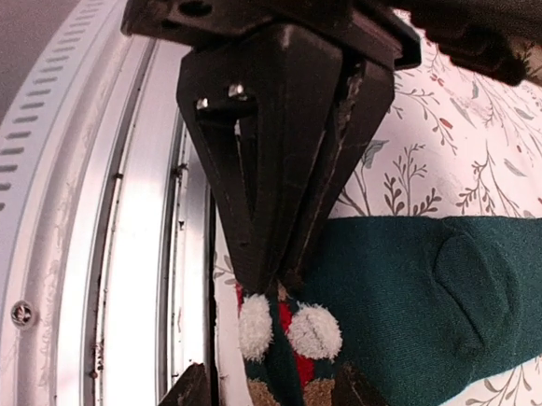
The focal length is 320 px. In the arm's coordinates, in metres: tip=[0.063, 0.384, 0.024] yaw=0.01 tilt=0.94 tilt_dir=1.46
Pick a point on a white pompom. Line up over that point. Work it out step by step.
White pompom: at (314, 337)
Where the gripper would land: (271, 376)
Gap right in the image ≈ 0.015 m
Gap up in the image ≈ 0.013 m
Image right, in the arm's axes = (cos(yaw), sin(yaw)) = (cos(0.01), sin(0.01)) = (1.000, 0.010)
Image up, in the arm's axes = (-sin(yaw), cos(yaw)) = (-0.010, 1.000)
Move = gap right * image right + gap up * image up = 0.015 * (1.000, 0.010) + 0.013 * (-0.010, 1.000) = (0.015, 0.013) m
New position = tip + move = (0.063, 0.384) + (0.015, 0.013) = (0.078, 0.397) m
Length of the move = sqrt(0.015^2 + 0.013^2) = 0.01985 m
Already lined up (within 0.02 m)? 0.01985 < 0.02, so yes
